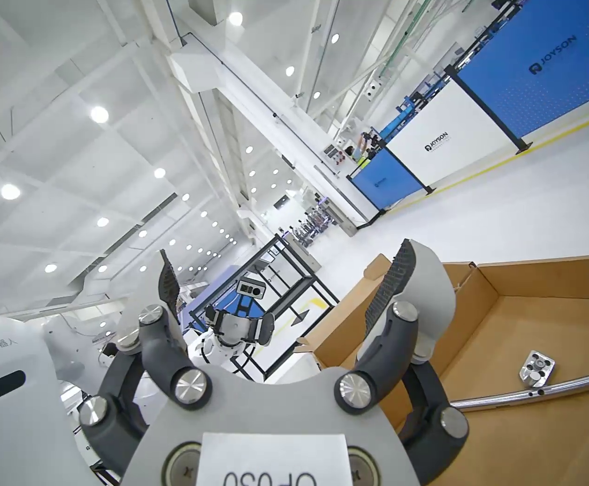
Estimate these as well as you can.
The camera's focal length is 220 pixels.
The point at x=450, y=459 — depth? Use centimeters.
5.8 centimeters, roughly.

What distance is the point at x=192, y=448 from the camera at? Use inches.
About 1.9 inches.

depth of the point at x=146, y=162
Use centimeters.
Somewhere near 335.6 centimeters.

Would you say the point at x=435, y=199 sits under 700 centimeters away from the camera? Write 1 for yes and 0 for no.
1

